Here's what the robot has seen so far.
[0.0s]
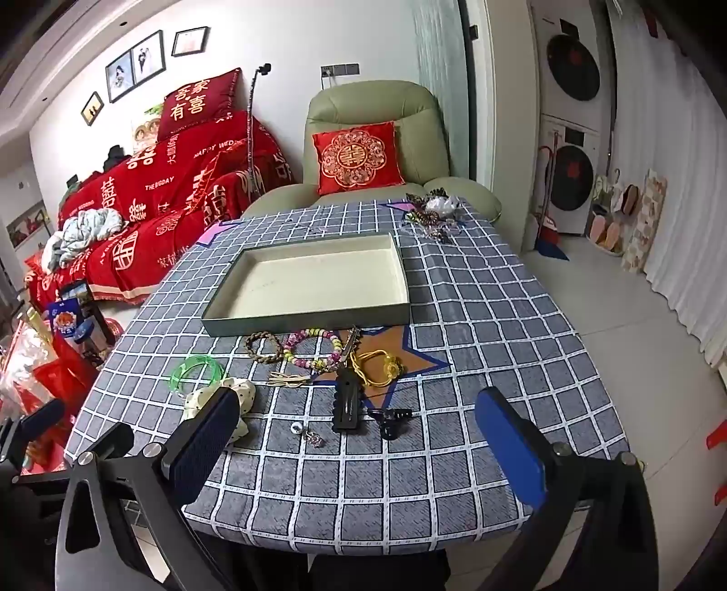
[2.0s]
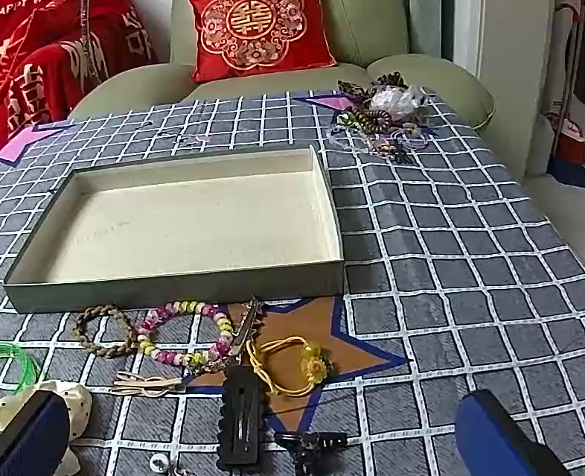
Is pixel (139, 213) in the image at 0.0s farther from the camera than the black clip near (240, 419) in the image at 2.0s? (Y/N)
Y
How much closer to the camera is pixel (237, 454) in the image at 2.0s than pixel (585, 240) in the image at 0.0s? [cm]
138.1
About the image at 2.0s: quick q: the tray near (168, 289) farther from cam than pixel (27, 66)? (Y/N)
N
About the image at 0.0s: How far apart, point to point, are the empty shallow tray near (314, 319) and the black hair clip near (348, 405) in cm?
12.2
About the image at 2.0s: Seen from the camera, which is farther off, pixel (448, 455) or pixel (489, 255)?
pixel (489, 255)
